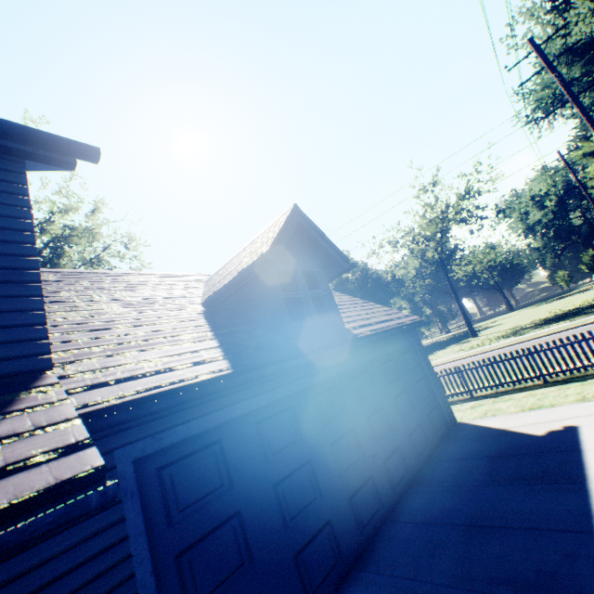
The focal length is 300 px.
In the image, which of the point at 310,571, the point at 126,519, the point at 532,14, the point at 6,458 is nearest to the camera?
the point at 6,458

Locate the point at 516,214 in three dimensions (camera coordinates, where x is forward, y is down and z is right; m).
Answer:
(70.69, -19.55, 52.24)

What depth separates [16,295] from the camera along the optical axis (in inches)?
124

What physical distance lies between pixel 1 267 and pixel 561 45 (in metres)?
48.7

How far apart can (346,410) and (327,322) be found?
2083 millimetres

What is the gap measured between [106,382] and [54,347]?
1.26 metres

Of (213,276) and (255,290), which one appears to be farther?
(213,276)

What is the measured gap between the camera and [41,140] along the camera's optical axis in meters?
3.63

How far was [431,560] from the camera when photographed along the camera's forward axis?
4.33 meters

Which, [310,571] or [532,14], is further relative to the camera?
[532,14]

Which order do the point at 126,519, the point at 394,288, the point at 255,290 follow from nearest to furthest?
the point at 126,519 → the point at 255,290 → the point at 394,288

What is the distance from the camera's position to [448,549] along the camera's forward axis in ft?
14.4

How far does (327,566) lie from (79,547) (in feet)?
11.3

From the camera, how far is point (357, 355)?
7.27 m

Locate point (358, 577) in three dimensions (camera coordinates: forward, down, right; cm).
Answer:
(449, 425, 93)

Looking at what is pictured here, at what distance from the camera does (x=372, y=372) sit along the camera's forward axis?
295 inches

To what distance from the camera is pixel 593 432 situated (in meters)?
6.13

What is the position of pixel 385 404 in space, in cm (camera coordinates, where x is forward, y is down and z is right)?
(731, 264, 218)

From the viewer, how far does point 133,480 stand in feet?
10.5

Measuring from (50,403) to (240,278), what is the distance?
12.9 feet

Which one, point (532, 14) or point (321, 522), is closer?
point (321, 522)

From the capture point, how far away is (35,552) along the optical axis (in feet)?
8.32

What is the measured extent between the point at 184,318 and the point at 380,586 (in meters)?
5.41
